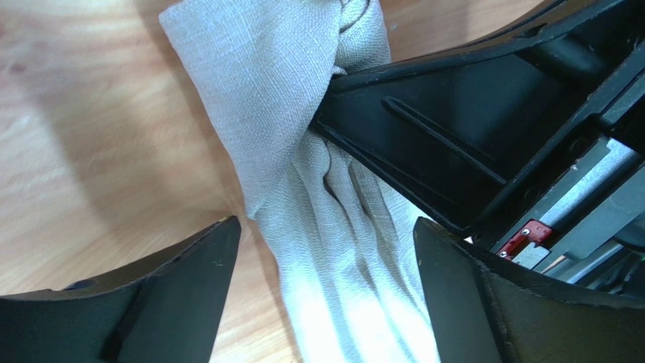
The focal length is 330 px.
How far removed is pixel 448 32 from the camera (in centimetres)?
16.8

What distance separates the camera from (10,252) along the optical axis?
4.60 inches

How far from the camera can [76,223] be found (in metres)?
0.123

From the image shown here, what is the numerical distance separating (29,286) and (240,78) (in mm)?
113

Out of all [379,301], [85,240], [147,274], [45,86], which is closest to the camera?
[147,274]

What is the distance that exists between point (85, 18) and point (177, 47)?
29 mm

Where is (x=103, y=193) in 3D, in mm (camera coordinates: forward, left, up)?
(124, 85, -3)

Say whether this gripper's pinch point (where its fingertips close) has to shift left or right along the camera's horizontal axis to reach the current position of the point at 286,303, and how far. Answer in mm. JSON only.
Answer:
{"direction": "left", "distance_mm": 22}

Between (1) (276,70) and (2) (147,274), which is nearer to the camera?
(2) (147,274)

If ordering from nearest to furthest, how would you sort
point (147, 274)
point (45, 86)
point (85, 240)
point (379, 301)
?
point (147, 274), point (45, 86), point (85, 240), point (379, 301)

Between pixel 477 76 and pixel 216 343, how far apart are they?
0.173 metres

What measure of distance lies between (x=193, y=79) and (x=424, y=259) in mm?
111

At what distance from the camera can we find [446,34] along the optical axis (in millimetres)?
168

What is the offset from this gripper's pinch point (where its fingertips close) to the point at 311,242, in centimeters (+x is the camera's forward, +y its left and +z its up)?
(2.4, 0.7, -1.2)

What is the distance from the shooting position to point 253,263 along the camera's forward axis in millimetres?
165

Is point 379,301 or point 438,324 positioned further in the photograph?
point 379,301

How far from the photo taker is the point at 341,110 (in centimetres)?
12.0

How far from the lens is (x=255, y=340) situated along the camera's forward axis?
0.602 feet

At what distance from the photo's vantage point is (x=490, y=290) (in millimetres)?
80

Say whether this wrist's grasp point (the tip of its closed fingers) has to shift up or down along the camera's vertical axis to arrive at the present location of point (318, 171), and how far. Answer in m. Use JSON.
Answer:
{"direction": "up", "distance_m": 0.025}

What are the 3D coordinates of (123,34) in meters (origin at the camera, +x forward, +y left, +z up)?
(0.110, 0.069, 0.051)

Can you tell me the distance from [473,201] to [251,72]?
8.9 centimetres

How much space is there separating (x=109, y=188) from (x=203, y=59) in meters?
0.062

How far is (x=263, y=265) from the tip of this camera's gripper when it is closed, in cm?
4.3

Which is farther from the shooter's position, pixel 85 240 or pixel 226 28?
pixel 85 240

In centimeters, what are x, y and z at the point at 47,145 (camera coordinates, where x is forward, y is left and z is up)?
(11.1, 9.6, 1.3)

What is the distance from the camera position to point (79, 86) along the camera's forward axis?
4.30 inches
